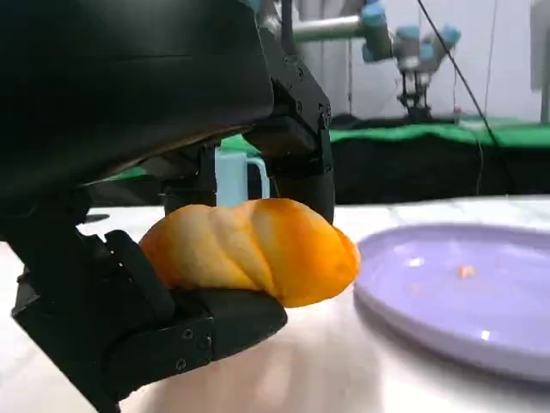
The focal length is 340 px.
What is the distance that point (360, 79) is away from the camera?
4.829 feet

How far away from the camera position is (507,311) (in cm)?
21.3

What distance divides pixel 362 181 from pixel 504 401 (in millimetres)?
691

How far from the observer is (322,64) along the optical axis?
149.4cm

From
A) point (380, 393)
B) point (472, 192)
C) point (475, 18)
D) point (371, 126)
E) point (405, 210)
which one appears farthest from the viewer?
point (475, 18)

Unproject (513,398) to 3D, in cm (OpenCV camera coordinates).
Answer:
(10.4, 8.5, 14.8)

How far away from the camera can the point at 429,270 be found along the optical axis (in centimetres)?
27.4

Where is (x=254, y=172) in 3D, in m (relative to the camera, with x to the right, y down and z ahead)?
(-0.029, -0.042, 0.403)

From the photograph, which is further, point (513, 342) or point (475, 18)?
point (475, 18)

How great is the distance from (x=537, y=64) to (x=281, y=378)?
163.0 cm

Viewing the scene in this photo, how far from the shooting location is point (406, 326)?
0.574ft

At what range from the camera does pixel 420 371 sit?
16.9 cm

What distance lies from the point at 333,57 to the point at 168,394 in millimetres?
1541

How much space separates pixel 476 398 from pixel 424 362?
0.028 m

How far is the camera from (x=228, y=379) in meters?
0.170

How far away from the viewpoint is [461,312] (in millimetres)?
214

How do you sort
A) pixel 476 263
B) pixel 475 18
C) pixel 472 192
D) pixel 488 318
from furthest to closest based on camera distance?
pixel 475 18 > pixel 472 192 > pixel 476 263 > pixel 488 318

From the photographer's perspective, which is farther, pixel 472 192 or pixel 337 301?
pixel 472 192

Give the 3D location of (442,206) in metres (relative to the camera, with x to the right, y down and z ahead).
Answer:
(0.242, -0.002, 0.503)

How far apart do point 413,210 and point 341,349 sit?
34.9 cm

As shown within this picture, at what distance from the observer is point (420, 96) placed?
1.205 metres

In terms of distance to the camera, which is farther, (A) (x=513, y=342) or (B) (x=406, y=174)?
(B) (x=406, y=174)

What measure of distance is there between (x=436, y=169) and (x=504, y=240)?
1.715ft
